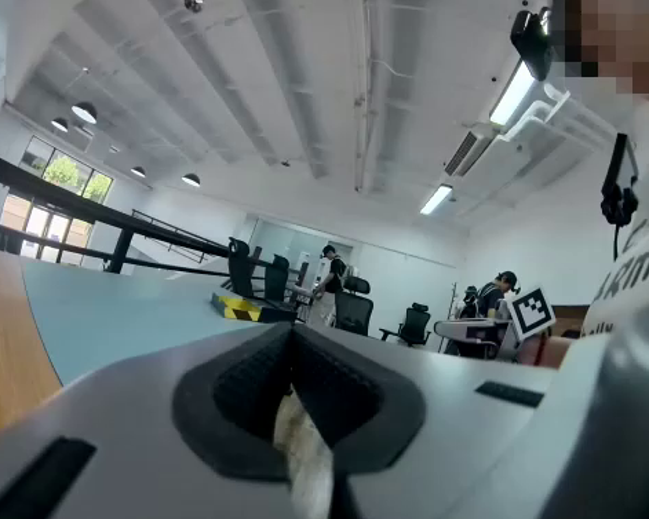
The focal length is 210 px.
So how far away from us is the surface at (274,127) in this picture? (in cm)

385.8

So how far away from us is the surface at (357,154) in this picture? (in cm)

374.9

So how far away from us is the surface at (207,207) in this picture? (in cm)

543.4

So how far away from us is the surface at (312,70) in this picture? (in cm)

224.2

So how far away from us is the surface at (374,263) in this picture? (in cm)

508.4

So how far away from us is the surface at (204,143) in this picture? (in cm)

453.6

